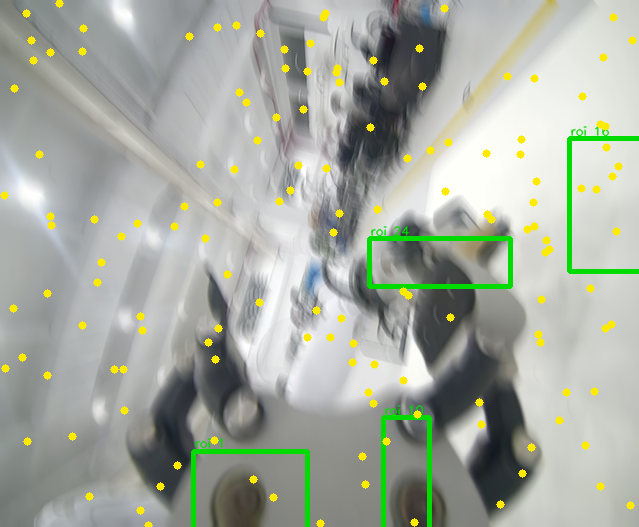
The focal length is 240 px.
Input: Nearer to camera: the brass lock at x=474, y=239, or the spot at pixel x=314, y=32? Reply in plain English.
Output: The brass lock at x=474, y=239 is closer to the camera.
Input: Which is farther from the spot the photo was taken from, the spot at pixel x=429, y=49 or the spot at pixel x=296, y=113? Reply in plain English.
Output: Farther: the spot at pixel x=296, y=113
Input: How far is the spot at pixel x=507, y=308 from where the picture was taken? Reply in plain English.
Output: The depth is 0.08 m.
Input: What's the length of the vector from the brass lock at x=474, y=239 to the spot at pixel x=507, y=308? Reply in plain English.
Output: It comes to 0.08 m.
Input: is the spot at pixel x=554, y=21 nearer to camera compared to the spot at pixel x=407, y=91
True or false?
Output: true
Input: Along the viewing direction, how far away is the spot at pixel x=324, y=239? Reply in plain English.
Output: That's 5.72 m.
